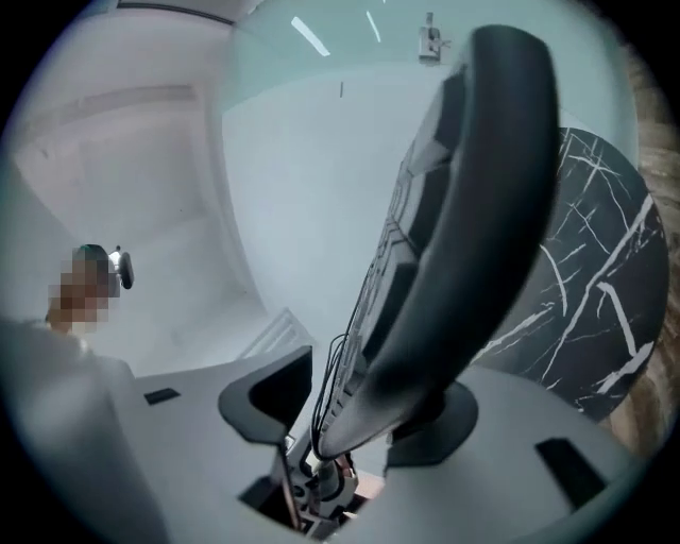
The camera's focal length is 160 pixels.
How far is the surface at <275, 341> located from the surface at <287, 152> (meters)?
1.92 m.
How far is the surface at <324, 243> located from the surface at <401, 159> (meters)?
0.67 m.
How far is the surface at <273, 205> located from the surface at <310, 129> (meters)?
0.59 m.
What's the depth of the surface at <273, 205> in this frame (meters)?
1.08 m.
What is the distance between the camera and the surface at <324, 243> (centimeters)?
107 cm.
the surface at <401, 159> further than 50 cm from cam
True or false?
True.
